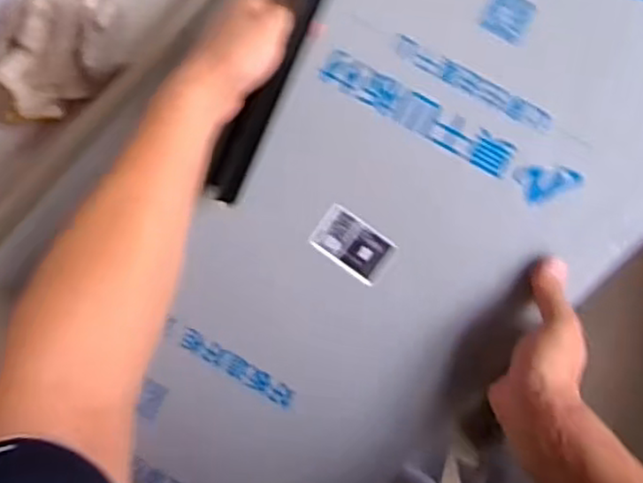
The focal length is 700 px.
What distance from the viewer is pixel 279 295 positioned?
0.59m

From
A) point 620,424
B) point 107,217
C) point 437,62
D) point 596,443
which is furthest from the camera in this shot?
point 620,424

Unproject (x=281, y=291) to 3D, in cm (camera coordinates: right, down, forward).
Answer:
(-3.4, 4.1, 58.8)

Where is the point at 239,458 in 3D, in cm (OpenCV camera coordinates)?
(-7.0, 18.3, 59.9)

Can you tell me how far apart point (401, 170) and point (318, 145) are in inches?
2.82

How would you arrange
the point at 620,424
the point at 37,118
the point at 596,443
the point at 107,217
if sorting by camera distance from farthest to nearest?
1. the point at 620,424
2. the point at 37,118
3. the point at 596,443
4. the point at 107,217

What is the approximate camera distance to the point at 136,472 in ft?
2.03

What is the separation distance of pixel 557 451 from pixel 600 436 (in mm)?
29

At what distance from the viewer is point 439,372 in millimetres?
565

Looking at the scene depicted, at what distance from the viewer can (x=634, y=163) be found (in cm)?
53.5

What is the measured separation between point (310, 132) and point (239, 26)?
0.401 feet

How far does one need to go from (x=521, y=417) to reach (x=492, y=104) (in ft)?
0.77

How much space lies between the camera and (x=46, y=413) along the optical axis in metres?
0.35

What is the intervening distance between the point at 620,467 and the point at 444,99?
0.939 ft

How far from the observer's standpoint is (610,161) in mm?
540

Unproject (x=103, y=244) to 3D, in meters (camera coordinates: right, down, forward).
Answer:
(-0.125, 0.001, 0.398)

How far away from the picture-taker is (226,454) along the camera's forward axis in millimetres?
601

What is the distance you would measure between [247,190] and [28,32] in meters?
0.32

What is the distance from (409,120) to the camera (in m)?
0.56

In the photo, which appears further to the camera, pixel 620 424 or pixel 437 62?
pixel 620 424

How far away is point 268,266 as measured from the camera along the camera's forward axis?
0.59 m

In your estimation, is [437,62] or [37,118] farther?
[37,118]

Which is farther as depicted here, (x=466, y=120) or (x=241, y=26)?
(x=466, y=120)
